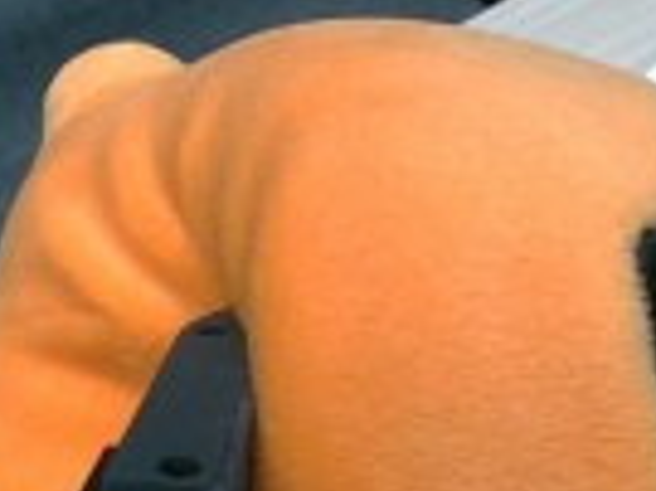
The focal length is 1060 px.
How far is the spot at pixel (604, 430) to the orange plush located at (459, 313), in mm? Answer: distance from the spot at pixel (604, 430) to the orange plush located at (459, 313) is roughly 14 mm
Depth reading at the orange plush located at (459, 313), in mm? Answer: From the viewpoint of this photo, the orange plush located at (459, 313) is 81 mm away.
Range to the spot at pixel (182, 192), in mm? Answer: Seen from the camera, the spot at pixel (182, 192) lies at a depth of 112 mm.
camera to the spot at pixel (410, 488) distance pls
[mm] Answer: The distance from the camera to the spot at pixel (410, 488) is 76 mm.
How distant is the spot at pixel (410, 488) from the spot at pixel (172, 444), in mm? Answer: A straight line from the spot at pixel (172, 444) to the spot at pixel (410, 488) would be 17 mm long.
